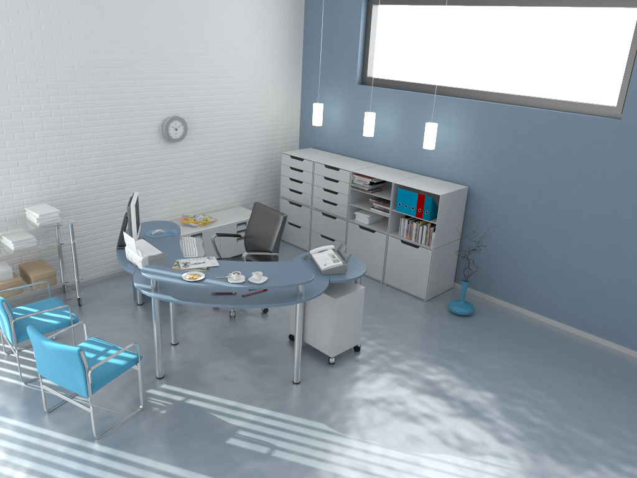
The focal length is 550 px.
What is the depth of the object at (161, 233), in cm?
505.1
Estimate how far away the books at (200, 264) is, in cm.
445.3
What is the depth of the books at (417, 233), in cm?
570.4
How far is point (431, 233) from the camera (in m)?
5.600
